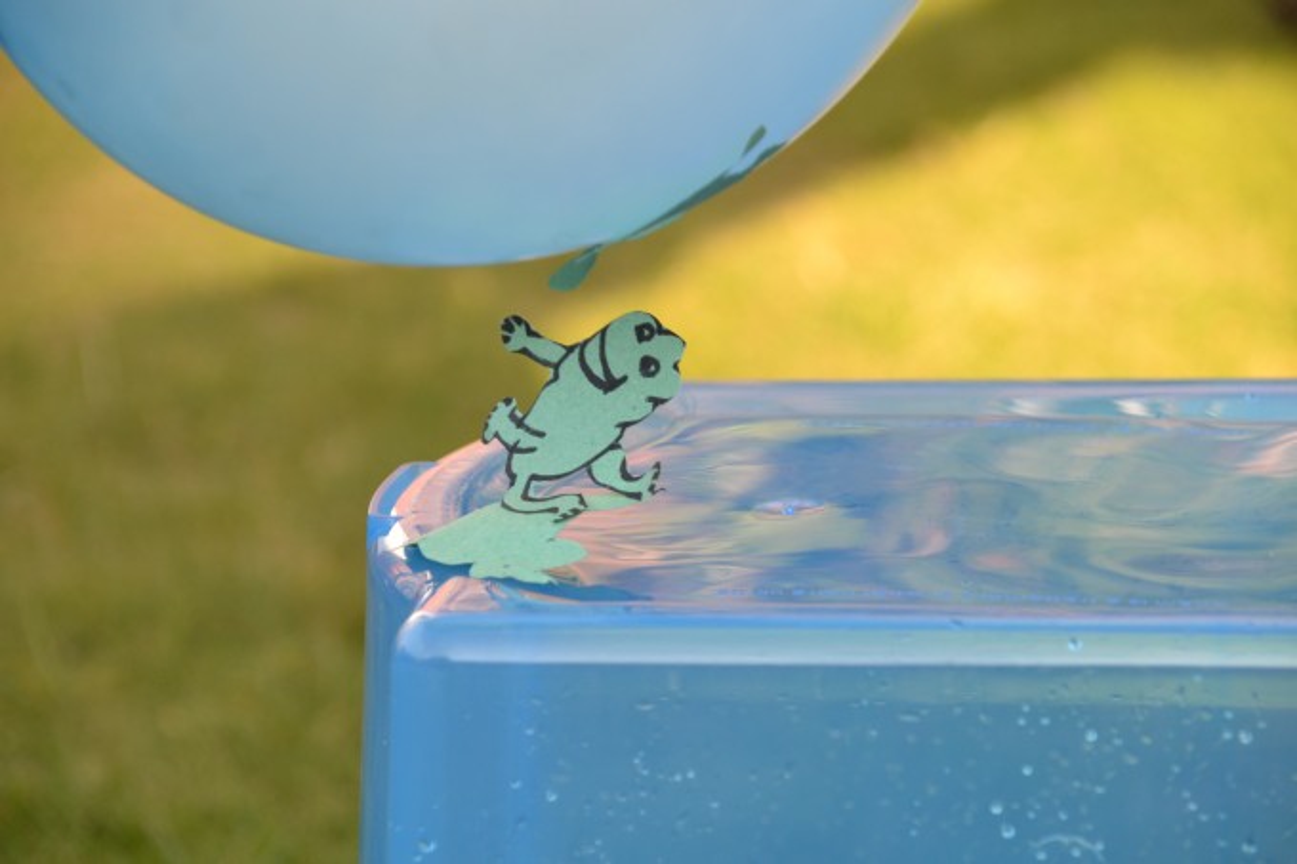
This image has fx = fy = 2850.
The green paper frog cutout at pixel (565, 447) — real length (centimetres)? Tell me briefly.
Best guess, 5.0 cm.
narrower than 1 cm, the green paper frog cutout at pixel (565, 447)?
no
